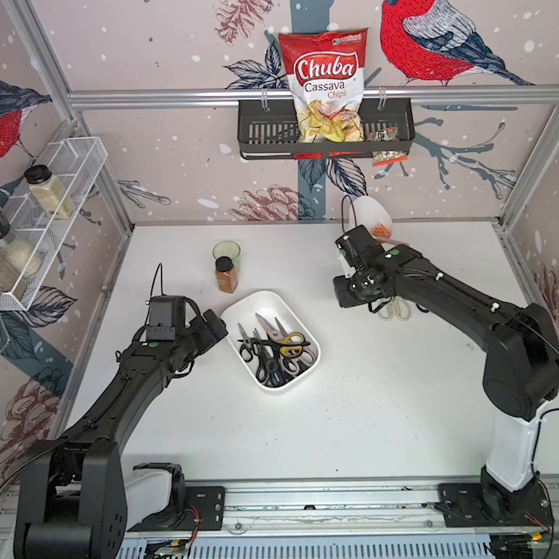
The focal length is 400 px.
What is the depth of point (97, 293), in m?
1.125
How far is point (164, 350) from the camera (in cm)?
62.9
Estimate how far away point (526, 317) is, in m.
0.514
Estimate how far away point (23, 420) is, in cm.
81.9
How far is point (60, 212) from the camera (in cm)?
77.4
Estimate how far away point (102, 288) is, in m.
1.134
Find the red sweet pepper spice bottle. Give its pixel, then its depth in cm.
(226, 274), 101.7 cm
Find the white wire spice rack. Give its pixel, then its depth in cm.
(40, 220), 80.6 cm
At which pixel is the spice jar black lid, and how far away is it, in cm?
(47, 189), 74.4 cm
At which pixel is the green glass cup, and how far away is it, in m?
(224, 248), 1.097 m
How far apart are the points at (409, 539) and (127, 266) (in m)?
0.953
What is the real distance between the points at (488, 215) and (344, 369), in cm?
73.0
